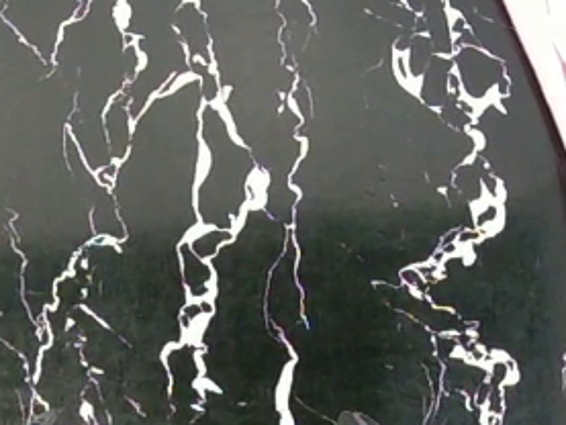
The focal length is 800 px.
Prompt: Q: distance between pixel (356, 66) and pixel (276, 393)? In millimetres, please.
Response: 158

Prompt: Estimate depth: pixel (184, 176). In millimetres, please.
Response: 384

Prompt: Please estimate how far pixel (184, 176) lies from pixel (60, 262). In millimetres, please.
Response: 72

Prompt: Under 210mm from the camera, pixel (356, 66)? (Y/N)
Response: N

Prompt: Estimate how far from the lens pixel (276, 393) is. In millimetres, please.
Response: 360

